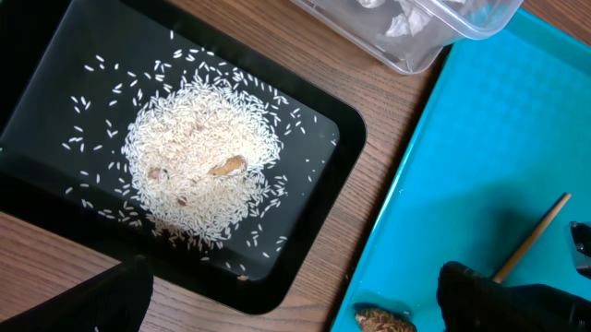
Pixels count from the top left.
Q1. Gripper-to-black tray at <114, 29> alignment offset, please. Give it in mm.
A1. Left by 147 millimeters / up by 67 millimeters

Q2. lateral delta fingertips to the small brown scrap at <235, 162>
Give it in mm.
A2. Left by 52 millimeters

Q3. Is the separation between the rice at <204, 125> and the tool tip below 300 millimeters?
A3. Yes

Q4. Approach-axis distance from fingertips to the black tray, please. Give it in mm.
A4. 194 millimeters

Q5. How far from the camera would you say the small brown scrap at <235, 162> is, in mm?
A5. 255 millimeters

